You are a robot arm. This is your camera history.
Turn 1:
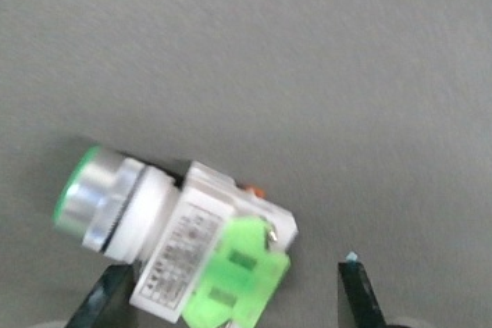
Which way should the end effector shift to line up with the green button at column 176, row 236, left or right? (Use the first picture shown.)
left

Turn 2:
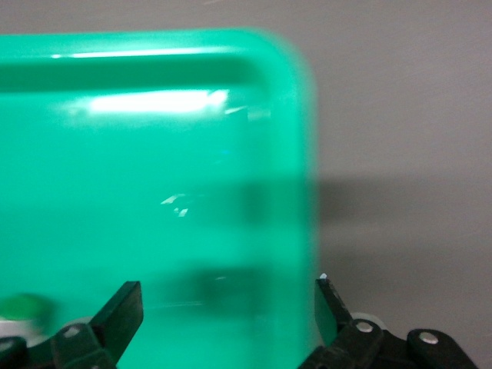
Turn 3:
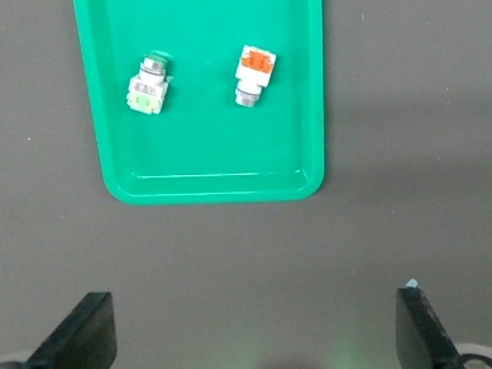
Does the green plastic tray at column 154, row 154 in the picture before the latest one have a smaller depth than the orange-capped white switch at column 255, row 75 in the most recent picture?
yes

